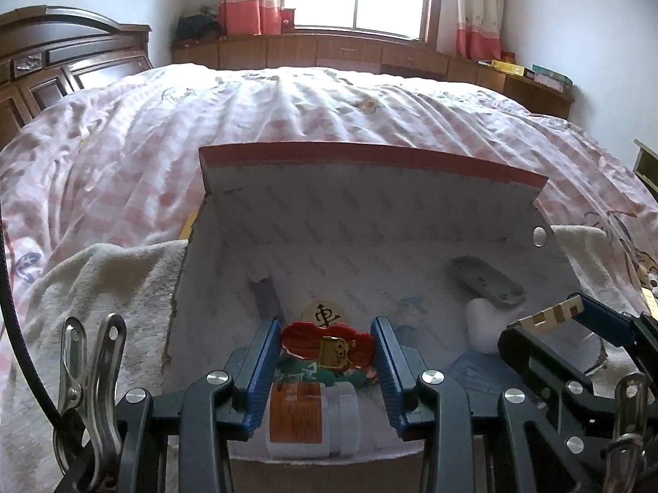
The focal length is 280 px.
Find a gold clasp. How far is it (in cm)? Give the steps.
Position in the image: (327, 346)
Edge pixels: (319, 352), (347, 354)
Span in pixels = sqrt((347 - 319)^2 + (354 - 352)^2) = 28 px
Real span: about 1.1 cm
Distance = focal length * real span / span in pixels = 280 * 1.1 / 28 = 11.0 cm
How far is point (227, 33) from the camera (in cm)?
162.8
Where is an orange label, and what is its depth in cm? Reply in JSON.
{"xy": [301, 416], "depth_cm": 10.9}
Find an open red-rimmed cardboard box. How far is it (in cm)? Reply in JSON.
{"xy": [372, 160], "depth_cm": 17.5}
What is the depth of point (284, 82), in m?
0.472
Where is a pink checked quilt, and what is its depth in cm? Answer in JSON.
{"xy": [281, 113], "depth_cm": 36.0}
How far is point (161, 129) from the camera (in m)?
0.333
